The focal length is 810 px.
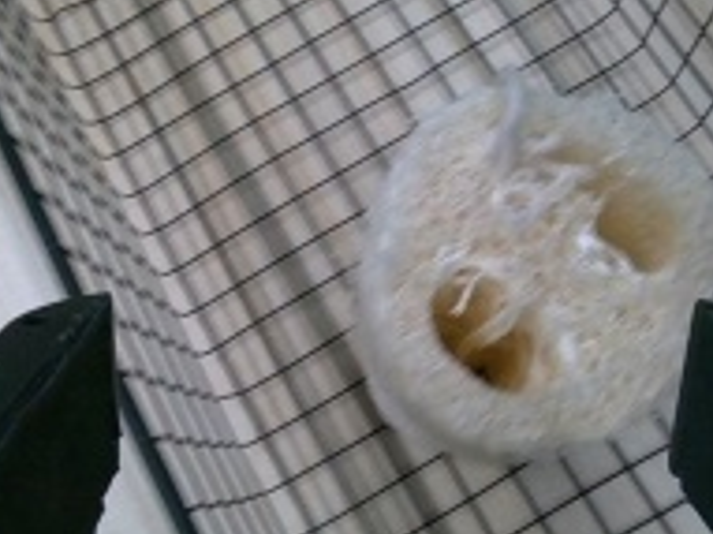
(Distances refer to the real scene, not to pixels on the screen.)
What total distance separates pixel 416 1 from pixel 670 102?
7.6 centimetres

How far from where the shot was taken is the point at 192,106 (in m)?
0.24

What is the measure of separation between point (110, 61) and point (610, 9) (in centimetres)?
14.5

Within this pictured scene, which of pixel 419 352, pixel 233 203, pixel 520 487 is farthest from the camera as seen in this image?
pixel 233 203

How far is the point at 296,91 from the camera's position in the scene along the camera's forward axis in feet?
0.77

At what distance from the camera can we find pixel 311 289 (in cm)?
22.0

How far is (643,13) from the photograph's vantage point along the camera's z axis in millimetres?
229

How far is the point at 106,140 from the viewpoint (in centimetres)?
23.7

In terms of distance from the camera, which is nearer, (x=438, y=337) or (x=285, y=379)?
(x=438, y=337)

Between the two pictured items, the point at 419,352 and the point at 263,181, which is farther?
the point at 263,181

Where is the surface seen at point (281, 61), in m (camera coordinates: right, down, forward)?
(-0.022, -0.060, 0.237)

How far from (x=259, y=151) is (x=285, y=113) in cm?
1.3

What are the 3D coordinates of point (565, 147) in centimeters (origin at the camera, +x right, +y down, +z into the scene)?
(3.4, -2.0, 13.5)

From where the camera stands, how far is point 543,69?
22.9 cm

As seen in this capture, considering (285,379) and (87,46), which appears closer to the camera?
(285,379)

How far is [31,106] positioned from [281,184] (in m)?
0.08

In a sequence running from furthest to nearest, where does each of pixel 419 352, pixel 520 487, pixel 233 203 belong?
pixel 233 203, pixel 520 487, pixel 419 352

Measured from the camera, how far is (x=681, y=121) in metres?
0.22

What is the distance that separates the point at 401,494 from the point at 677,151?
11.2 cm

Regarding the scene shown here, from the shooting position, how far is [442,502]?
205 millimetres

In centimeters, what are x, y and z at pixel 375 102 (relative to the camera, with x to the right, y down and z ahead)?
(0.5, -4.6, 23.0)

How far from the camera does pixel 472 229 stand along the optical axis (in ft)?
0.44

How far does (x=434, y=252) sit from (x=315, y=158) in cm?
10.2
